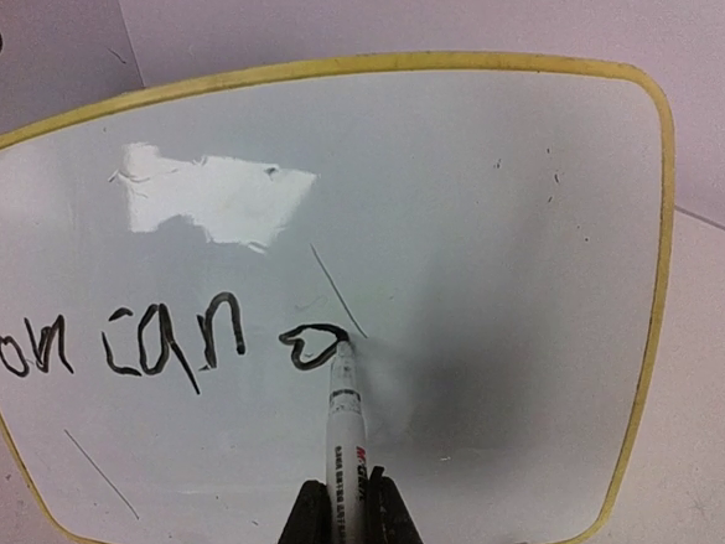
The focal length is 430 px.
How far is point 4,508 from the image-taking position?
0.632 ft

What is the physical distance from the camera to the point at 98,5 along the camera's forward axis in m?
0.557

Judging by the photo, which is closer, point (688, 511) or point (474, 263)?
point (474, 263)

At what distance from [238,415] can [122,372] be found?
4.5 cm

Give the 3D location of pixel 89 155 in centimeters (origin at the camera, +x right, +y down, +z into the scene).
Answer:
(-8.6, -3.8, 11.3)

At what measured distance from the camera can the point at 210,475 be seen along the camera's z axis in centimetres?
14.3

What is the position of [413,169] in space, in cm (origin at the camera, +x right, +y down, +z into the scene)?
(1.4, -2.8, 11.5)

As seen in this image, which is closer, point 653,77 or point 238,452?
point 238,452

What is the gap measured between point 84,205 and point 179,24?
2.052ft

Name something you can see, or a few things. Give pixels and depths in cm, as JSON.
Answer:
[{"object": "board", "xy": [478, 196], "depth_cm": 11.7}, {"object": "white marker", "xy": [345, 413], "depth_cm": 10.7}]

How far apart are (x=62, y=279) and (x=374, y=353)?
111mm

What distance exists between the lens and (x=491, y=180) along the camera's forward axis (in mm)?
116

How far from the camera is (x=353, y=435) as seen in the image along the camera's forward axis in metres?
0.100

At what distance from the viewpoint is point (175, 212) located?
0.118 meters

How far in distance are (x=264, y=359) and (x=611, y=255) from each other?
0.115m

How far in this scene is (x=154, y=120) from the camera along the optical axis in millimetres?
111

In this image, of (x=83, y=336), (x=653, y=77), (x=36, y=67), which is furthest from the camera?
(x=36, y=67)

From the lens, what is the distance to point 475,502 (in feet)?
0.475
